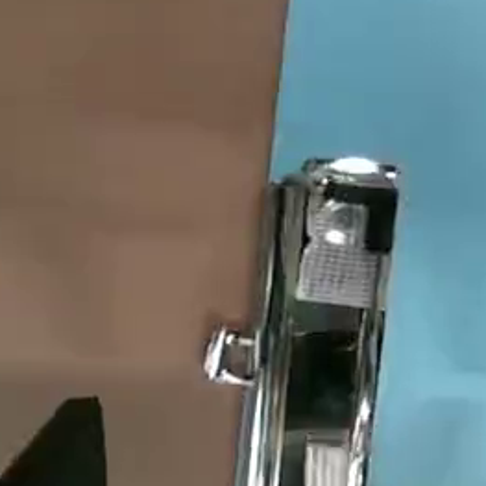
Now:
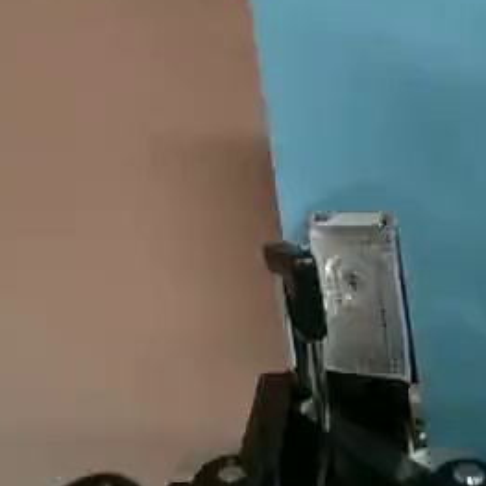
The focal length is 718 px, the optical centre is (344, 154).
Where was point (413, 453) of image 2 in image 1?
moved
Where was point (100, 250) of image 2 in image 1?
out of view
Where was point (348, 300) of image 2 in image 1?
moved
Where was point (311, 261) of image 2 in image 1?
moved
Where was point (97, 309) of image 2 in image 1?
out of view
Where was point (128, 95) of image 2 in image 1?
out of view
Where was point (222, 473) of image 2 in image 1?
on the gripper
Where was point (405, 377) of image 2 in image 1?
moved
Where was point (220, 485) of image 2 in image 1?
on the gripper
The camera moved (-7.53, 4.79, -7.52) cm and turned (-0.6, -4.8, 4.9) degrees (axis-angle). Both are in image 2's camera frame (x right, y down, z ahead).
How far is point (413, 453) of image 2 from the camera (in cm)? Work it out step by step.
Match in image 1: it moved, so can't triangulate
Depth by eye ~ 14.3 cm
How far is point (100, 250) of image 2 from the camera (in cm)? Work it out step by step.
Match in image 1: out of view, so can't triangulate
Depth by eye ~ 25.2 cm
